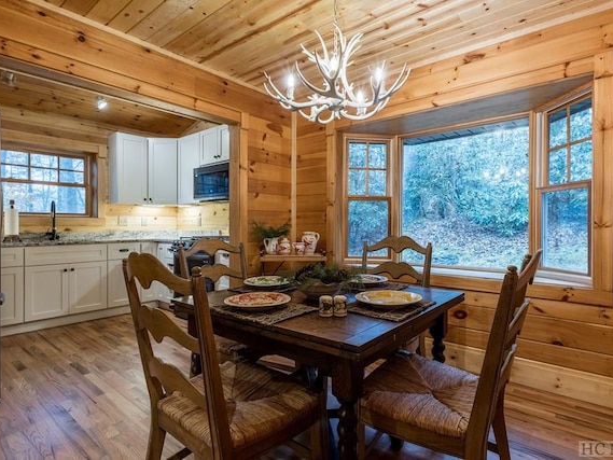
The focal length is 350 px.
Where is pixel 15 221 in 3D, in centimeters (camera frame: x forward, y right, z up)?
(346, -286, 8)

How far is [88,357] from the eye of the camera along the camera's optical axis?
9.44 ft

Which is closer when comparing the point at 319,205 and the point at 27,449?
the point at 27,449

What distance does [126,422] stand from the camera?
1945 millimetres

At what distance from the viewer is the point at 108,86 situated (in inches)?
92.0

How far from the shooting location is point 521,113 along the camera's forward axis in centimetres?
277

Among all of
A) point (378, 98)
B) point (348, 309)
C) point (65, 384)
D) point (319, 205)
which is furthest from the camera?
point (319, 205)

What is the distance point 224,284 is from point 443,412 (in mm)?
2793

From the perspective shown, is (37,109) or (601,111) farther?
(37,109)

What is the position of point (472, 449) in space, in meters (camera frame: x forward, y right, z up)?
(1.11, 0.52, -0.69)

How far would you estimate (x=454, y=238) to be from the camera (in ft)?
10.4

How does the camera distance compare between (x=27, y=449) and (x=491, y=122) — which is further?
(x=491, y=122)

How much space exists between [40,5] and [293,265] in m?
2.60

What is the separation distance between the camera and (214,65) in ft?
9.54

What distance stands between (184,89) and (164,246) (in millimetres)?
2155

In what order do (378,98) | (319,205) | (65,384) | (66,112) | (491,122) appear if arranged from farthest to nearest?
(66,112) > (319,205) > (491,122) > (65,384) > (378,98)

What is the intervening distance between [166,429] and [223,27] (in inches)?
92.9

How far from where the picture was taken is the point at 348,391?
1.20 meters

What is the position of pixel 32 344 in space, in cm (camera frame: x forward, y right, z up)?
(317, -246, -103)

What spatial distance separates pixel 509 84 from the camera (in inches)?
96.2

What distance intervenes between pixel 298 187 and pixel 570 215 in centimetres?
227

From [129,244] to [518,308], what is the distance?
13.3 feet

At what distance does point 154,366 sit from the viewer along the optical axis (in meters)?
1.24
